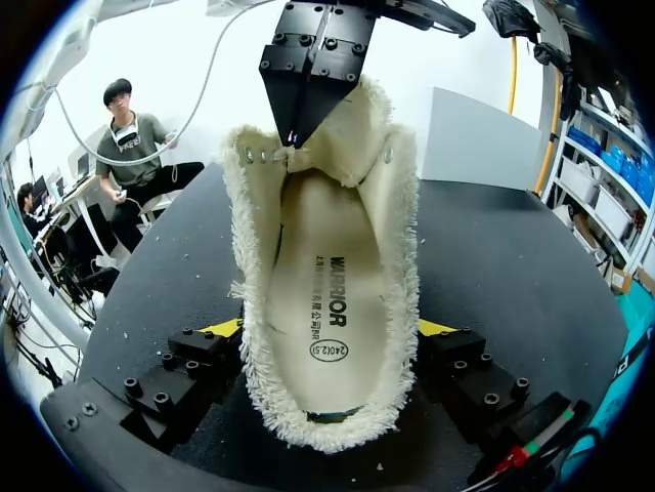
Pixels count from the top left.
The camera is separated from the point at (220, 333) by 3.1 inches.
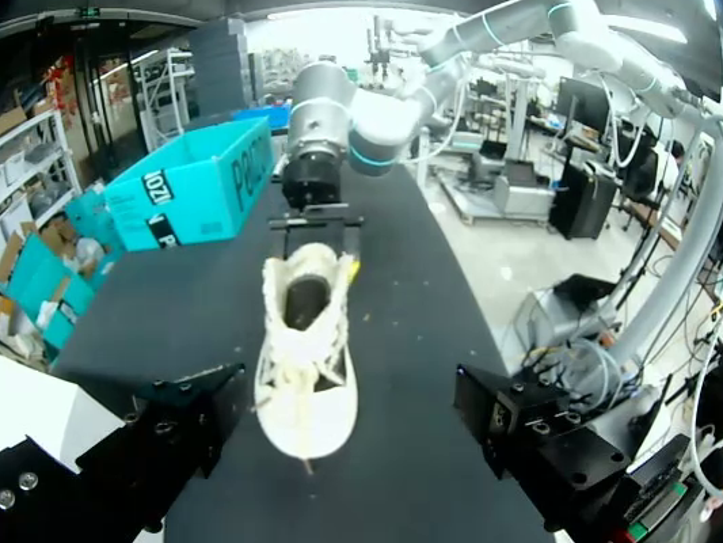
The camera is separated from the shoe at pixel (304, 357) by 9.0 inches.
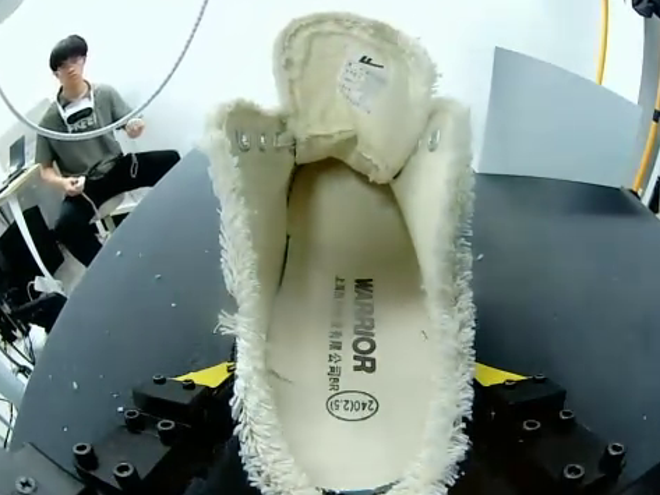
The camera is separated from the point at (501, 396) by 2.5 inches.
